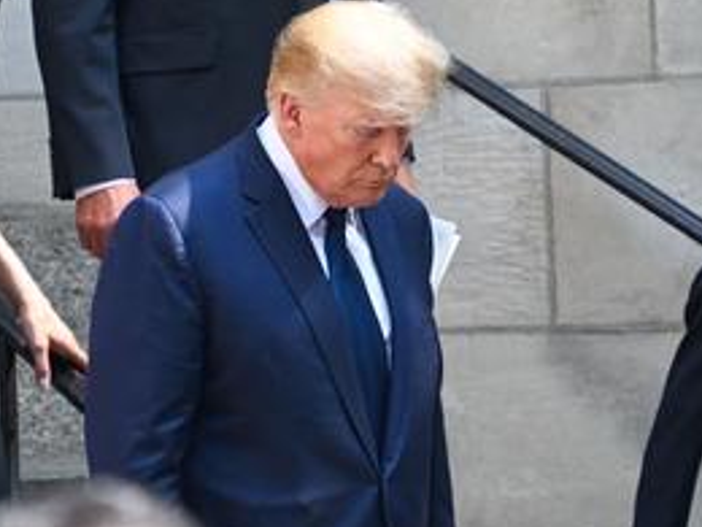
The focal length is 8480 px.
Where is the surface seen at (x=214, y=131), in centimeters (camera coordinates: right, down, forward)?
(-23, -23, 1443)

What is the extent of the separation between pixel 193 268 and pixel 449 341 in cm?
615

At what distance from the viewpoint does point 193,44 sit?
567 inches

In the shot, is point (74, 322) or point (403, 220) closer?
point (403, 220)

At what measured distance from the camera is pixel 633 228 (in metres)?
18.4

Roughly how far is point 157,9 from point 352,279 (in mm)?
1933

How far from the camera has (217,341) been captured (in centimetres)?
1235

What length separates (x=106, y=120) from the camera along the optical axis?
14.0 m

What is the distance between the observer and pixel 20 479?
16.4m

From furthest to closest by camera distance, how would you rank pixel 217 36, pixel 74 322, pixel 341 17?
pixel 74 322 → pixel 217 36 → pixel 341 17

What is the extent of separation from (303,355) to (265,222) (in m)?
0.21

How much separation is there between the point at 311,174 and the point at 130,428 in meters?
0.46

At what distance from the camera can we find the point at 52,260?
17.7 metres

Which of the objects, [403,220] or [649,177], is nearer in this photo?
[403,220]

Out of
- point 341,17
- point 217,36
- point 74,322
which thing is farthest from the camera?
point 74,322

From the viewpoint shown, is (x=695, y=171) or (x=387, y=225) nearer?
(x=387, y=225)

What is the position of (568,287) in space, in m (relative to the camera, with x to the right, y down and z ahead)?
(0.47, 0.05, 18.47)

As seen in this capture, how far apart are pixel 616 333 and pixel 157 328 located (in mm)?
6217

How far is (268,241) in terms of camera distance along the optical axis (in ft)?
40.6

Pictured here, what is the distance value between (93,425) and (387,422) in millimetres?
464

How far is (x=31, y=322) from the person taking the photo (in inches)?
548

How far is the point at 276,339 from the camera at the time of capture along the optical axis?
1234 cm

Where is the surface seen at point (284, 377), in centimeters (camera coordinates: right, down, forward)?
(-10, 16, 1234)
